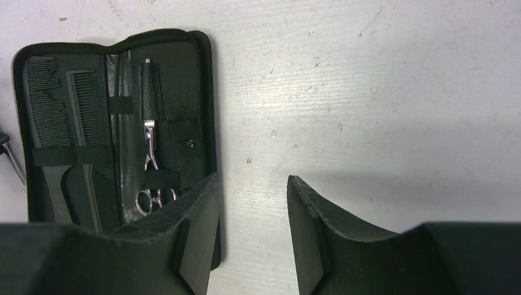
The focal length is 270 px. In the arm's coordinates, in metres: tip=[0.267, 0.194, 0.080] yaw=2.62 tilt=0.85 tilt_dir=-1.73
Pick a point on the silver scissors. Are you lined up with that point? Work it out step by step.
Silver scissors: at (147, 193)
Spot straight below the gripper: (288, 160)
Offset right in the image ≈ -0.138 m
Offset up in the image ≈ -0.038 m
Image right, in the arm's axes = (cos(yaw), sin(yaw)) = (cos(2.62), sin(2.62)) = (-0.867, 0.498)
Image up, in the arm's axes = (-sin(yaw), cos(yaw)) = (-0.498, -0.867)
Move = offset right · image right + offset up · image up = -0.138 · (-0.867, 0.498) + (-0.038) · (-0.498, -0.867) = (0.139, -0.036) m
Target = tip + move = (0.267, 0.194) + (0.139, -0.036) = (0.406, 0.158) m
Distance to move = √(0.139² + (-0.036)²) = 0.144 m
Lined up (within 0.02 m)? 0.144 ≥ 0.02, so no
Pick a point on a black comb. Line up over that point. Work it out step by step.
Black comb: at (87, 95)
Spot straight below the gripper: (288, 160)
Offset right in the image ≈ -0.205 m
Offset up in the image ≈ 0.060 m
Image right, in the arm's axes = (cos(yaw), sin(yaw)) = (cos(2.62), sin(2.62)) = (-0.867, 0.498)
Image up, in the arm's axes = (-sin(yaw), cos(yaw)) = (-0.498, -0.867)
Move = offset right · image right + offset up · image up = -0.205 · (-0.867, 0.498) + 0.060 · (-0.498, -0.867) = (0.148, -0.154) m
Target = tip + move = (0.267, 0.194) + (0.148, -0.154) = (0.415, 0.040) m
Distance to move = √(0.148² + (-0.154)²) = 0.214 m
Lined up before moving (within 0.02 m)? 0.214 ≥ 0.02, so no
